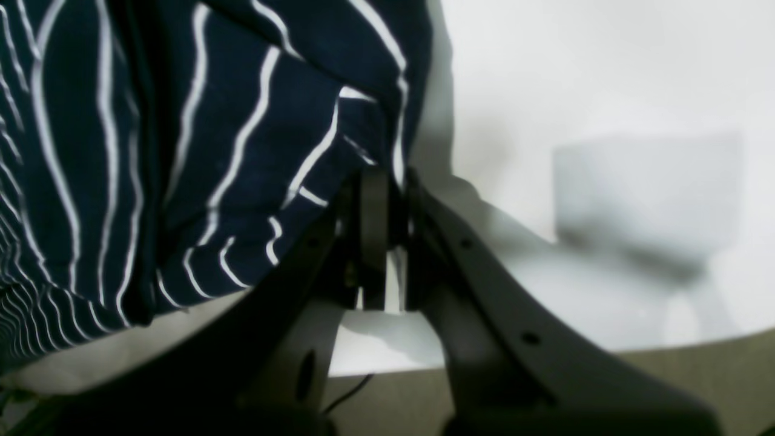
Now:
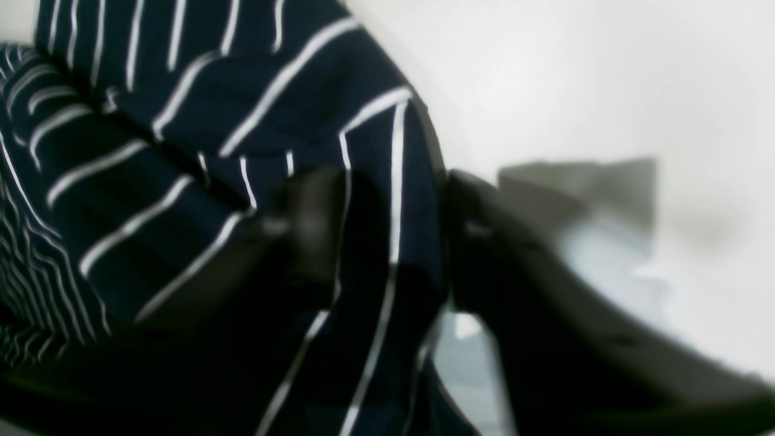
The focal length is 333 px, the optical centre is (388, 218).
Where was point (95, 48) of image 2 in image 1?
out of view
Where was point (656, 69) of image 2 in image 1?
out of view
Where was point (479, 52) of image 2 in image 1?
out of view
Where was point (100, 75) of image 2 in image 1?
out of view
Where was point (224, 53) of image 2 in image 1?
out of view
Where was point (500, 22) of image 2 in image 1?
out of view
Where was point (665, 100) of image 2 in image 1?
out of view
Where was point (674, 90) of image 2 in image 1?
out of view
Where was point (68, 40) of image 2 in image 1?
out of view
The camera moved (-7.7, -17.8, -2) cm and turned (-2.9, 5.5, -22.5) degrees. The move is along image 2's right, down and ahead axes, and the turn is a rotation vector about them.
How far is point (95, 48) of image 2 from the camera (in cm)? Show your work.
Match in image 1: out of view, so can't triangulate
Estimated depth ≈ 15.1 cm
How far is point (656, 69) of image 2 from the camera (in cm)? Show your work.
Match in image 1: out of view, so can't triangulate
Estimated depth ≈ 8.6 cm
